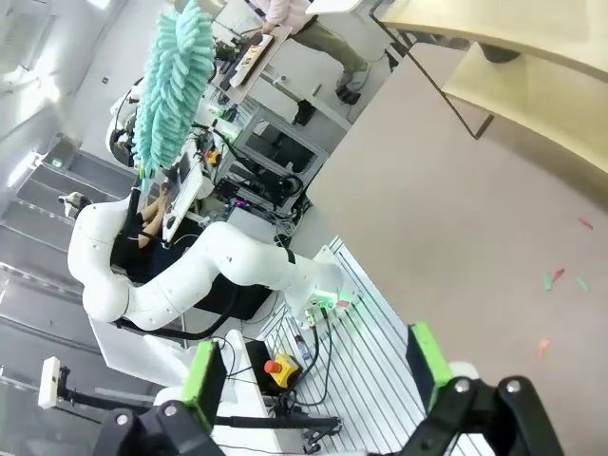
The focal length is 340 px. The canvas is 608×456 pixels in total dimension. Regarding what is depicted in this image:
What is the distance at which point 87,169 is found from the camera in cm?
470.4

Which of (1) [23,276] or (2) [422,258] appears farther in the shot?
(1) [23,276]

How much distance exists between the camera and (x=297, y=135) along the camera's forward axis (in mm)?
2248

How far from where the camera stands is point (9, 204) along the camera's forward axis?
294.7 cm

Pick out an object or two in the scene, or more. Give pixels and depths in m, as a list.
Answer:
- shelf [519,81]: 0.414 m

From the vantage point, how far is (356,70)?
2238mm

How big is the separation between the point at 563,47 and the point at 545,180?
36.2 centimetres

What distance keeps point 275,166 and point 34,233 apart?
3.013m

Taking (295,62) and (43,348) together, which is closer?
(43,348)

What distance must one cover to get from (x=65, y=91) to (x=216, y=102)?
9.698ft

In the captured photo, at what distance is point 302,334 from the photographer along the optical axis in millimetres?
1031

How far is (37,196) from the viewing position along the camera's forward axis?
341.1cm

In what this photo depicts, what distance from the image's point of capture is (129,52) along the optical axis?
4.494 meters

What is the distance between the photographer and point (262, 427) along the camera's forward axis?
1.889 ft

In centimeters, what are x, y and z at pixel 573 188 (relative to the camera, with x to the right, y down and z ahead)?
(45.0, -7.8, 44.4)

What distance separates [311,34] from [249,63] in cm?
47.3

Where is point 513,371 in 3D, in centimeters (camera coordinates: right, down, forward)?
(32.6, 21.4, 43.5)

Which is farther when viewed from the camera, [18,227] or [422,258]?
[18,227]
